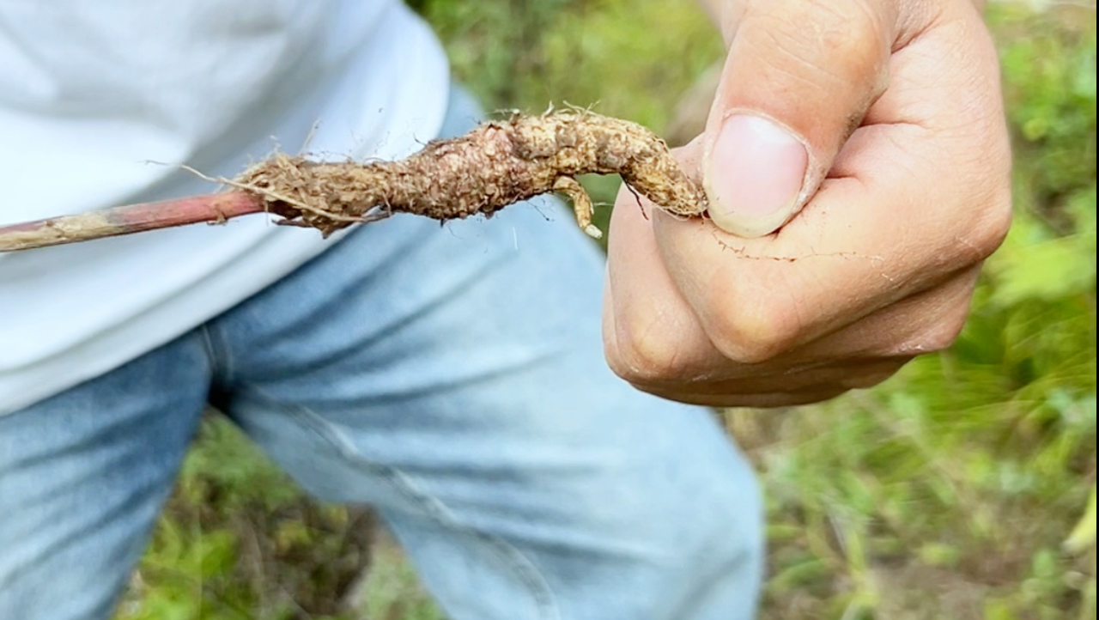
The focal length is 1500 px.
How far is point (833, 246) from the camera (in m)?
0.242
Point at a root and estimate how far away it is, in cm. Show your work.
Pixel: (479, 173)
Edge pixels: (228, 183), (674, 160)
Size in pixels = √((674 − 228)² + (183 − 160)²) = 447 px
True size ≈ 7.6 cm
Distance = focal length × true size ÷ size in pixels = 1500 × 7.6 ÷ 447 = 25.5 cm
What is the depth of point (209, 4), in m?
0.273
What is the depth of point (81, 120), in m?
0.280
